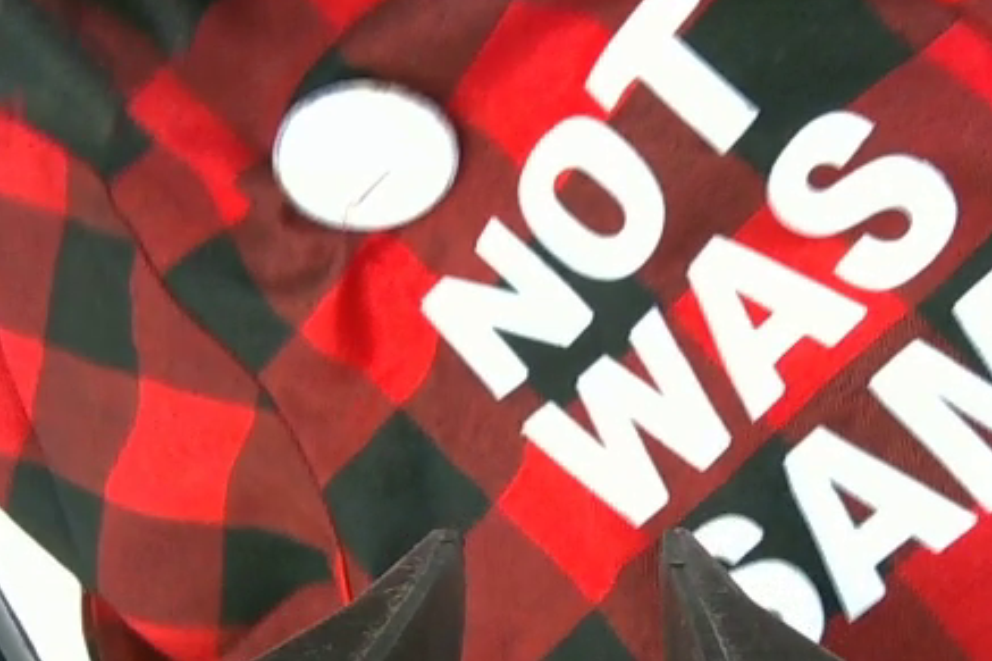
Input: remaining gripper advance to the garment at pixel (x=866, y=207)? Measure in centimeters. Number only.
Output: 6.8
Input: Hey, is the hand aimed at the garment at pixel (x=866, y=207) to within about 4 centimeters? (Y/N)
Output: N.
